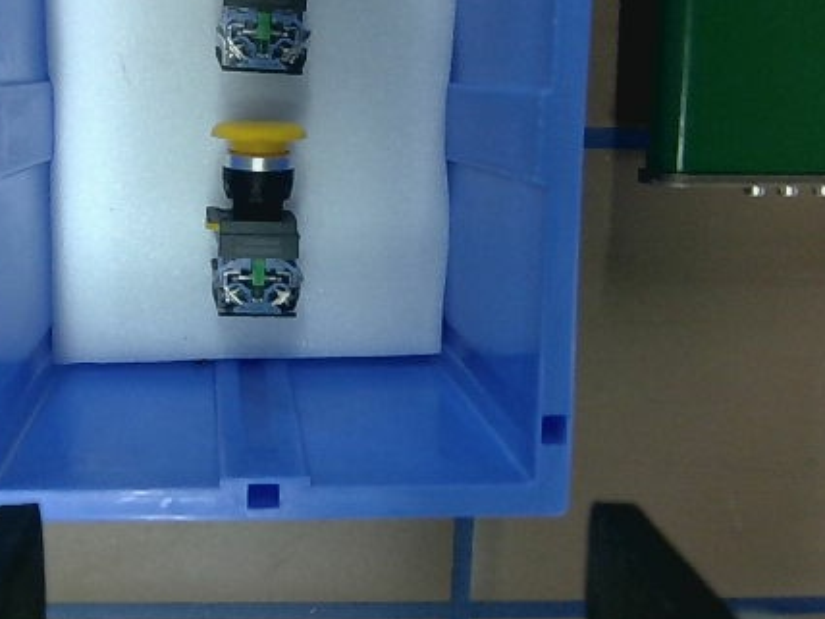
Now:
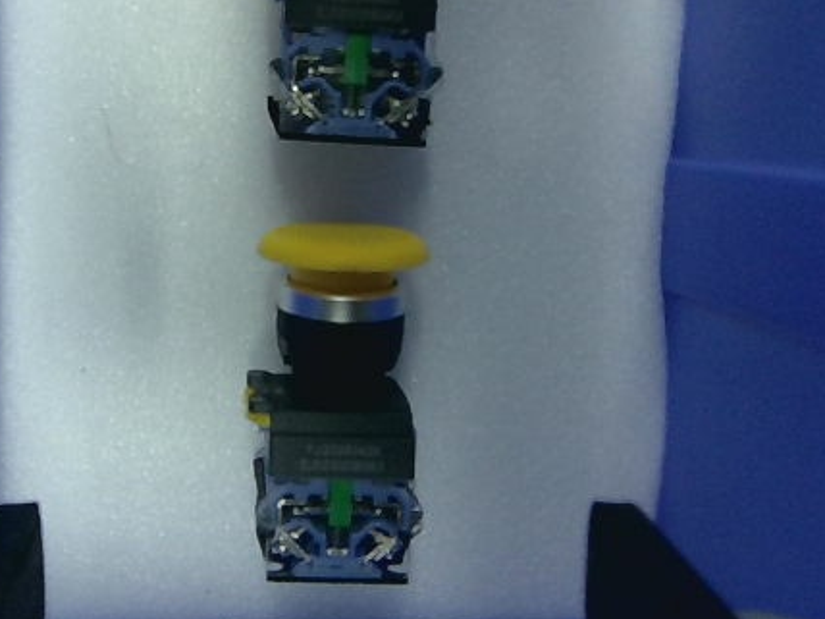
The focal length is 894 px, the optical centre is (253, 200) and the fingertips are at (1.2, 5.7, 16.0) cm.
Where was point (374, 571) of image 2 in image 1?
[278, 310]
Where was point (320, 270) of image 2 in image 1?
[246, 144]
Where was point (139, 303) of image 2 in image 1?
[142, 169]
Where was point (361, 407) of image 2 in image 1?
[269, 219]
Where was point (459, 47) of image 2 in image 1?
[327, 16]
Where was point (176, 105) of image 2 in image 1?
[162, 51]
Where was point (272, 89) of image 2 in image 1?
[218, 42]
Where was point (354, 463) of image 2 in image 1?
[265, 249]
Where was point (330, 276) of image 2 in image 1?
[251, 147]
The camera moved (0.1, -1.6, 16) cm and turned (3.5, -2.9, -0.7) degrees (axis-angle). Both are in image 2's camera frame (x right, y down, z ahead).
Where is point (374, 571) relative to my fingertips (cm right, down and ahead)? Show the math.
Same point in image 1: (278, 310)
Lens distortion: small
Without the rotation = (278, 310) rotated by (-3.5, 2.9, 0.7) degrees = (322, 367)
Shift in y = 367 − 571 = -204 px
Pixels from centre = 367 − 200 = 167 px
Depth = (focal length × move down − pixels from centre × move ahead) ÷ shift = (894 × (-1.6) − 167 × 16) ÷ (-204) = (-1430.4 − 2672) ÷ (-204) = -4102.4 ÷ (-204) = 20.1 cm
Right of the camera = (x − centre x) × depth ÷ focal length = (374 − 253) × 20.1 ÷ 894 = 2.7 cm
Down from the camera = (y − centre y) × depth ÷ focal length = (571 − 200) × 20.1 ÷ 894 = 8.3 cm
From the fingertips = (right, down, depth) − fingertips = (2.7, 8.3, 20.1) − (1.2, 5.7, 16.0) = (1.5, 2.6, 4.1) cm
Is that point where the fingertips would close? no
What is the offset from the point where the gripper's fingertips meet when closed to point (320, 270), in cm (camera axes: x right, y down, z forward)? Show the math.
Same point in image 1: (246, 144)
Lens distortion: small
Without the rotation = (246, 144) rotated by (-3.5, 2.9, 0.7) degrees = (292, 199)
Shift in y = 199 − 270 = -71 px
Pixels from centre = 199 − 200 = -1 px
Depth = (focal length × move down − pixels from centre × move ahead) ÷ shift = (894 × (-1.6) − (-1) × 16) ÷ (-71) = (-1430.4 − (-16)) ÷ (-71) = -1414.4 ÷ (-71) = 19.9 cm
Right of the camera = (x − centre x) × depth ÷ focal length = (320 − 253) × 19.9 ÷ 894 = 1.5 cm
Down from the camera = (y − centre y) × depth ÷ focal length = (270 − 200) × 19.9 ÷ 894 = 1.6 cm
From the fingertips = (right, down, depth) − fingertips = (1.5, 1.6, 19.9) − (1.2, 5.7, 16.0) = (0.3, -4.1, 3.9) cm
Is that point where the fingertips would close? no
